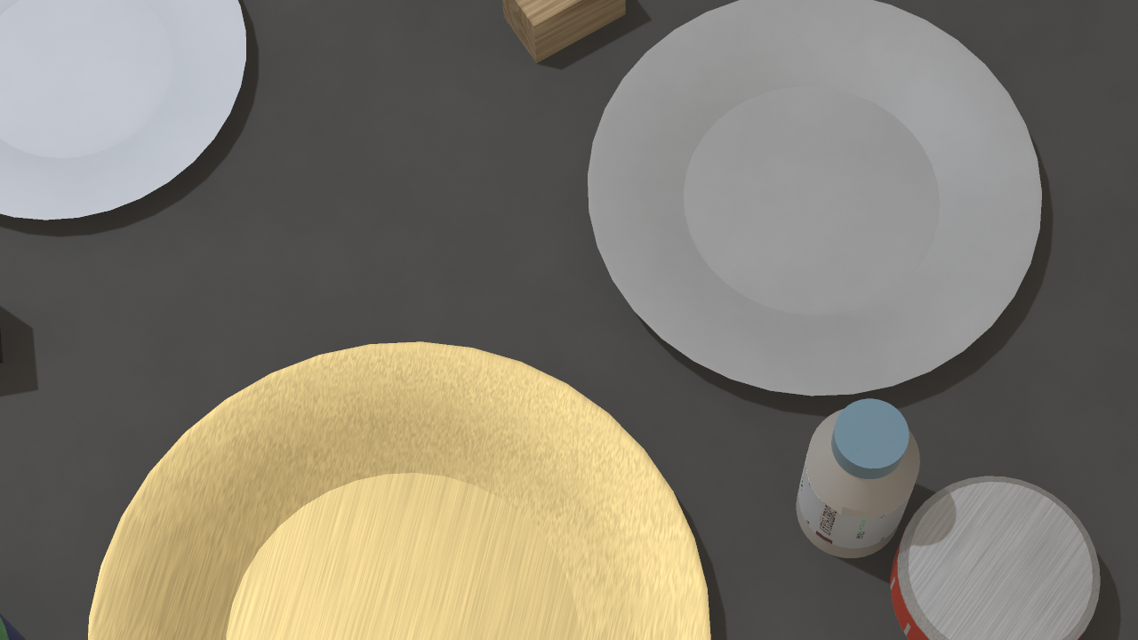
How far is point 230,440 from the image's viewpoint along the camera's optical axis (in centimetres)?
93.9

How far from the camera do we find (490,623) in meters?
0.92

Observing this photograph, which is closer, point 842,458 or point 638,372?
point 842,458

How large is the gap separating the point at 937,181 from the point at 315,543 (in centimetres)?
33.5

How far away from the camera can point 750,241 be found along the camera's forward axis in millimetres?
986

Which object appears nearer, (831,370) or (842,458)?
(842,458)

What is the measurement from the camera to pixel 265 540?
0.93 m

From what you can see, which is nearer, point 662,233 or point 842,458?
point 842,458

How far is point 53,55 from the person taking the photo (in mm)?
1035

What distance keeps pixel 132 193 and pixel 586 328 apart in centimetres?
22.3

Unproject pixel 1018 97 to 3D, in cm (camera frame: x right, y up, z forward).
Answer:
(21.6, 10.7, 101.8)

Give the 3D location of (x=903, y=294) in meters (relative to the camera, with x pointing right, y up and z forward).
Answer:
(0.154, 0.012, 0.972)

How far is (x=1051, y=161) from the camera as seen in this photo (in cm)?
100.4

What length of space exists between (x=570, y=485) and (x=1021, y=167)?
0.26 m

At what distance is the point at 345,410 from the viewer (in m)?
0.95

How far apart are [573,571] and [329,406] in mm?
132

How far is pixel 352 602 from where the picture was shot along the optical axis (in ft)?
3.02
